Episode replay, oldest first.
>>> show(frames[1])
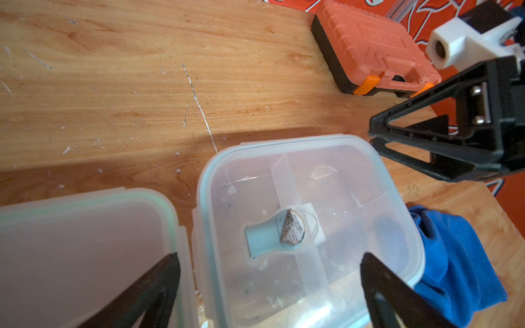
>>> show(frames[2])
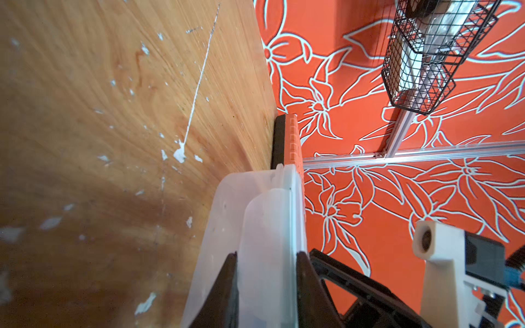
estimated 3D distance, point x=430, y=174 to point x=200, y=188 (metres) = 0.834
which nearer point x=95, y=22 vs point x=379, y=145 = point x=95, y=22
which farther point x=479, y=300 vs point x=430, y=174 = point x=430, y=174
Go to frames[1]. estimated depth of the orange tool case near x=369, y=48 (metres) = 0.342
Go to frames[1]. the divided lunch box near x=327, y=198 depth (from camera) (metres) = 0.239
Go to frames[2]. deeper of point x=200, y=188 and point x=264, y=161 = point x=264, y=161
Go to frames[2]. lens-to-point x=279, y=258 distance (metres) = 0.088
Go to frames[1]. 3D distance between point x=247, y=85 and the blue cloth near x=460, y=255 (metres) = 0.350
